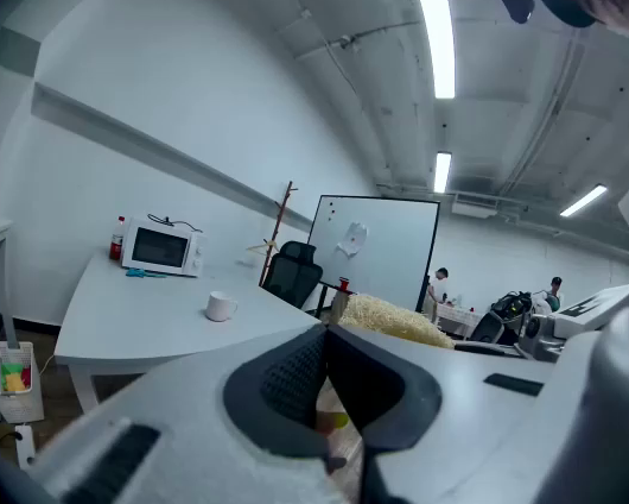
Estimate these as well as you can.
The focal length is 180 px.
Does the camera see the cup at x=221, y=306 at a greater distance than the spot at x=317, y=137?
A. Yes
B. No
B. No
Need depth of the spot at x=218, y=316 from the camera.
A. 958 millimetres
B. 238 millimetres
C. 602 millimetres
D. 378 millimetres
C. 602 millimetres
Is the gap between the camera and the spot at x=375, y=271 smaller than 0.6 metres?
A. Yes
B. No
B. No
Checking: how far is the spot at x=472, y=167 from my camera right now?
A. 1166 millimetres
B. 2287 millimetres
B. 2287 millimetres
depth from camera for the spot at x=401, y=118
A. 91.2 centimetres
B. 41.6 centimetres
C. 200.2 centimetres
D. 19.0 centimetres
C. 200.2 centimetres
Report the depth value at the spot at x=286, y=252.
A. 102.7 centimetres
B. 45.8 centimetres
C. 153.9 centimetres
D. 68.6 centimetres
C. 153.9 centimetres
